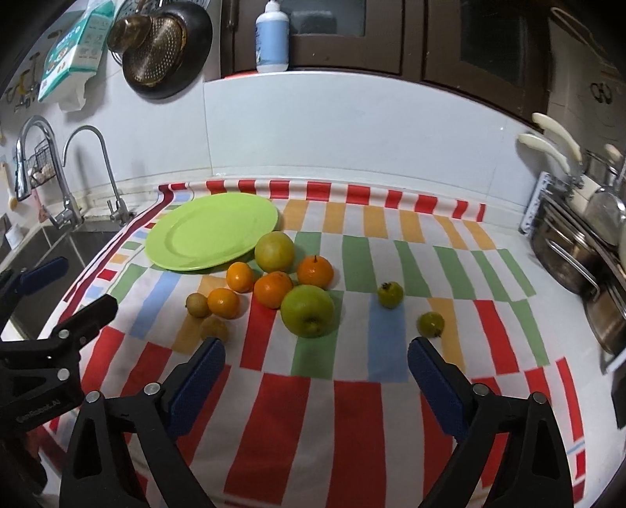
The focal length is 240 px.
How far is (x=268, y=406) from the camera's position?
173 mm

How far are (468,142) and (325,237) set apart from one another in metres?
0.340

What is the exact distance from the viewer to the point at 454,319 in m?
0.244

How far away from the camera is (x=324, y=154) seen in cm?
40.8

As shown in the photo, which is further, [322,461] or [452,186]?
[452,186]

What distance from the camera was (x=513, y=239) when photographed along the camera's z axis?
15.71 inches

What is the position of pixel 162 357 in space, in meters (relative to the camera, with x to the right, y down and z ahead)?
(-0.156, 0.090, 0.194)

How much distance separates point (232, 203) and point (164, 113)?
27.1cm

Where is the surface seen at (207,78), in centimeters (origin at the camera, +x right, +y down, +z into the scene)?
(-21.1, -36.6, 32.0)

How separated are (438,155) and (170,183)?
56.2 cm

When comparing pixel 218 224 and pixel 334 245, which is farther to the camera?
pixel 218 224

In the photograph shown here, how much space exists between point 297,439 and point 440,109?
50.6 cm

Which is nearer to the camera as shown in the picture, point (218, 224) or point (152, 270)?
point (152, 270)

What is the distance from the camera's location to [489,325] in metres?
0.235

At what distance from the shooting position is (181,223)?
0.369 metres

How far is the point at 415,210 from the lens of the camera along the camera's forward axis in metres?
0.433

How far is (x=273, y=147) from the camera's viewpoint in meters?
0.407
